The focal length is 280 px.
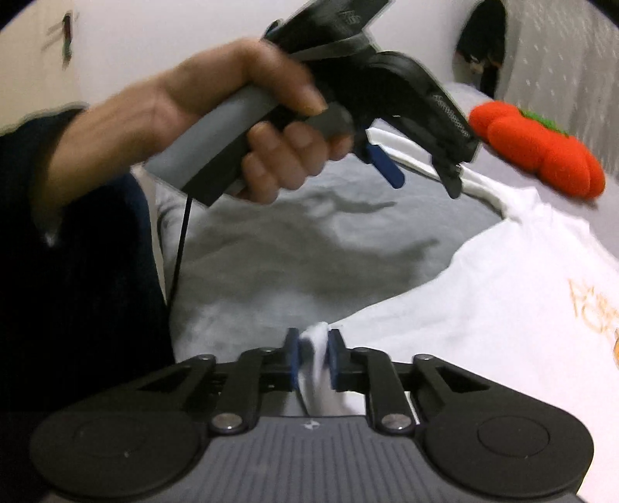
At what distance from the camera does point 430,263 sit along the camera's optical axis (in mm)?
227

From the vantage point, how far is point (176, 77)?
116 millimetres

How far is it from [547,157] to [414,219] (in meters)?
0.393

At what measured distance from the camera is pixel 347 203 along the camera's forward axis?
0.282m

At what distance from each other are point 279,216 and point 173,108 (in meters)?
0.149

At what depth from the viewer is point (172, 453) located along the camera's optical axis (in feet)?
0.139

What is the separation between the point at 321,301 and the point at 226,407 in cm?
13.7

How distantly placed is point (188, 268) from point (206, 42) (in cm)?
154.4

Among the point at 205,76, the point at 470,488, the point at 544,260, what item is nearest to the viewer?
the point at 470,488

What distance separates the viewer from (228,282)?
0.203 meters

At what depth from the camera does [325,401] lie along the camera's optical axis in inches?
5.19

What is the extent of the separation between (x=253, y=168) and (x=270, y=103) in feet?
0.115

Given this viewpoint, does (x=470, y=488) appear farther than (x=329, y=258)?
No

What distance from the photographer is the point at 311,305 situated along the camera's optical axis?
19.2 centimetres

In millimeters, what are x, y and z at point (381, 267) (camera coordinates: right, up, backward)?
(55, 1, -221)

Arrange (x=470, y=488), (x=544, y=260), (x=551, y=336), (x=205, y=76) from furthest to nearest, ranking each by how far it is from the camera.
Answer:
(x=544, y=260)
(x=551, y=336)
(x=205, y=76)
(x=470, y=488)

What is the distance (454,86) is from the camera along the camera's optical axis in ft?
4.243

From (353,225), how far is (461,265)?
0.338 ft

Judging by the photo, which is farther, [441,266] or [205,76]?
[441,266]

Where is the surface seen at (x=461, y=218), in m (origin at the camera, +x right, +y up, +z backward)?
(0.164, 0.055, -0.280)

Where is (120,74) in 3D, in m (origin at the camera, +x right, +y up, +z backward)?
(-0.927, 0.942, -0.932)

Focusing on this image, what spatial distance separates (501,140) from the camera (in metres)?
0.435
